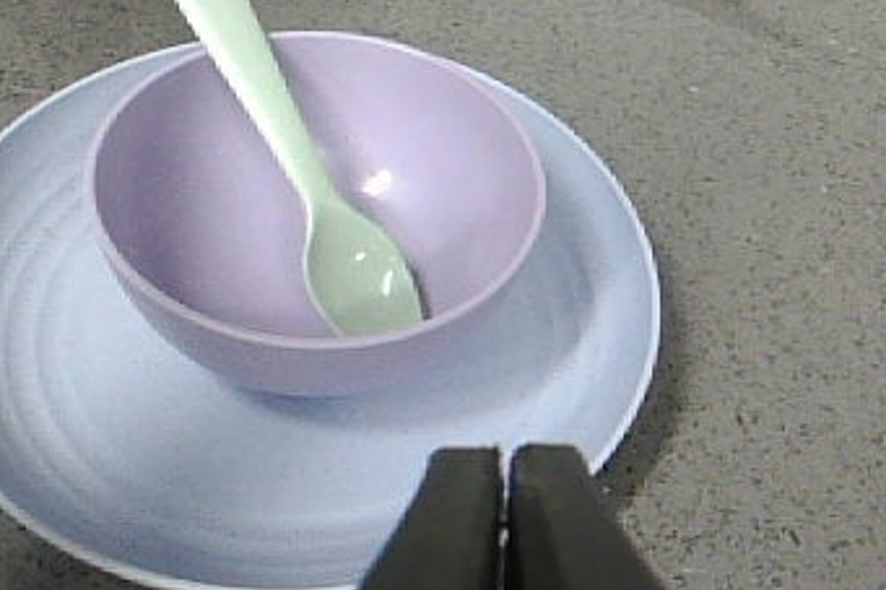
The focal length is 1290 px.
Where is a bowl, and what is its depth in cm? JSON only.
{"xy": [196, 209], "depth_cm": 41.4}
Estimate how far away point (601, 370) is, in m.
0.385
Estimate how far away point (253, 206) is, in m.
0.433
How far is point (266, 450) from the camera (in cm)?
36.5
